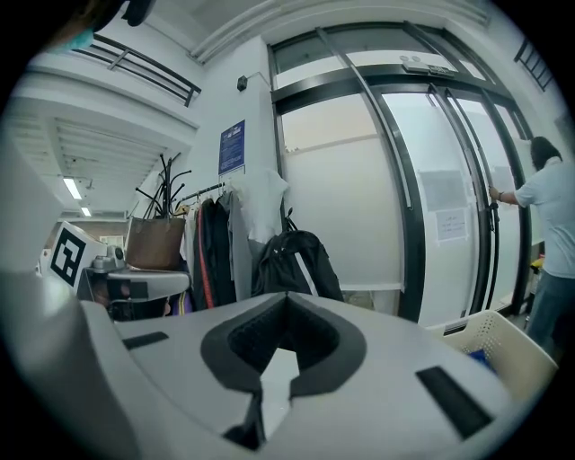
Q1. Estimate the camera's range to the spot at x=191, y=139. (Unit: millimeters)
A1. 1298 mm or so.

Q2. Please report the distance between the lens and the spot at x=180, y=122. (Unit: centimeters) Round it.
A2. 113 cm from the camera.

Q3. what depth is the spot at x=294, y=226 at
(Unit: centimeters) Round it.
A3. Roughly 69 cm from the viewpoint.

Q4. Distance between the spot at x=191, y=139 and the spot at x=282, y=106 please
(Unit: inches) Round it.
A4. Best guess: 46 in.

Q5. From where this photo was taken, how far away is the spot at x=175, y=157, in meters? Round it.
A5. It's about 1.48 m away.

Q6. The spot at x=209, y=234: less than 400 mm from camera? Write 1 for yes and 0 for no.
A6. 0

